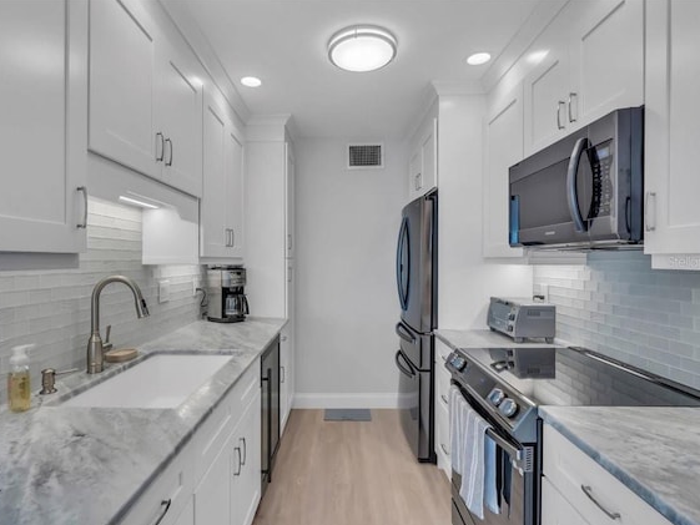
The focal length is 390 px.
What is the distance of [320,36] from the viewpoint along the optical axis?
2.05 metres

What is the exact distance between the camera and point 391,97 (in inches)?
112

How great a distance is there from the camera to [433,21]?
196cm

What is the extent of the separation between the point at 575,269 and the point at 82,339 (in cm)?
242

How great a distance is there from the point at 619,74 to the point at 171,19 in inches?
71.3

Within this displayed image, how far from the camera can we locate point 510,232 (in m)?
2.01

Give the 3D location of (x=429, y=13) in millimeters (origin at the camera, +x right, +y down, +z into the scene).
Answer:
(375, -1182, 1886)

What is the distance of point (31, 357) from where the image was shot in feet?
4.17

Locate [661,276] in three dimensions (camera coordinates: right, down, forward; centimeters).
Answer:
(123, 5, 162)

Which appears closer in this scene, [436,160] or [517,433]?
[517,433]

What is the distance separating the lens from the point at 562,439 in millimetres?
1177

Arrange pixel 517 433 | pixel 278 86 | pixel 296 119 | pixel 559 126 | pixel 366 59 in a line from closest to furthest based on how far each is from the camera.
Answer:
1. pixel 517 433
2. pixel 559 126
3. pixel 366 59
4. pixel 278 86
5. pixel 296 119

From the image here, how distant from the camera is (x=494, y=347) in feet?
7.14

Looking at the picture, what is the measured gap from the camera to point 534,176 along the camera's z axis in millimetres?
1766

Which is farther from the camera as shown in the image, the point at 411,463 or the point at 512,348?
the point at 411,463

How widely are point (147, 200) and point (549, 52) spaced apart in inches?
74.7

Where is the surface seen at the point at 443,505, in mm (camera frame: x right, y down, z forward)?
(530, 1389, 2286)

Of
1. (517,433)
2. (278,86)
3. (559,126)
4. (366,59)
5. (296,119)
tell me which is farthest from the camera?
(296,119)

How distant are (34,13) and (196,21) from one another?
1.16 metres

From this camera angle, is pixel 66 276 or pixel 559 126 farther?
pixel 559 126

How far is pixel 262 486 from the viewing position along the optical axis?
2181mm

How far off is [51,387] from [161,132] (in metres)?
1.03

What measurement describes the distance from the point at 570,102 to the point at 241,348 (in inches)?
73.7
